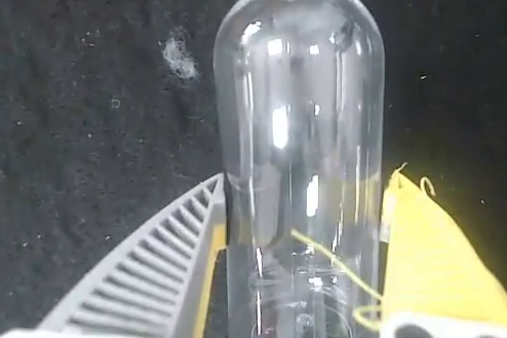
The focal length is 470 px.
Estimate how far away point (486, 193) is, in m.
0.149
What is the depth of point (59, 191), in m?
0.158
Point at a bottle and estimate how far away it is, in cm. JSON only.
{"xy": [300, 54], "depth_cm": 10.7}
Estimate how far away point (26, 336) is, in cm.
7.3
